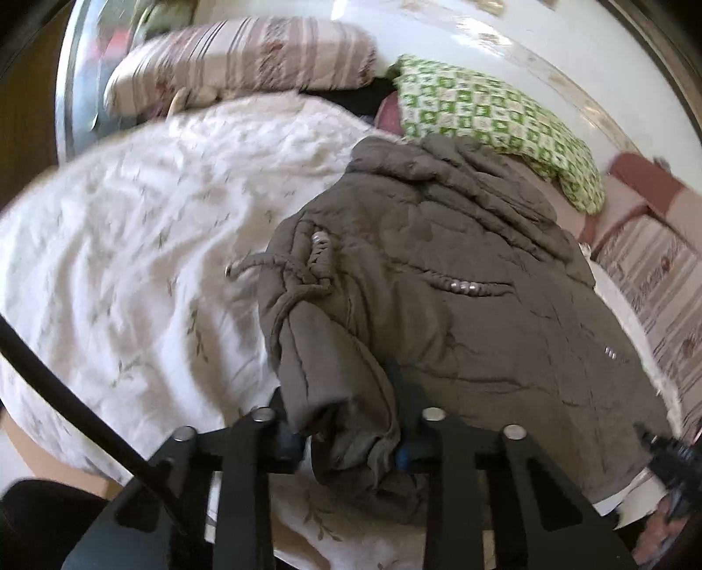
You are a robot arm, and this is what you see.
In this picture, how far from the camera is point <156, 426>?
8 centimetres
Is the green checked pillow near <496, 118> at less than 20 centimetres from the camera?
no
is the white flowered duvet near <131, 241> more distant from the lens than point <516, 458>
yes
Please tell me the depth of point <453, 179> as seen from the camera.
32 centimetres
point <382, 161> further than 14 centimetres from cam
yes
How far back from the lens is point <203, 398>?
10 centimetres
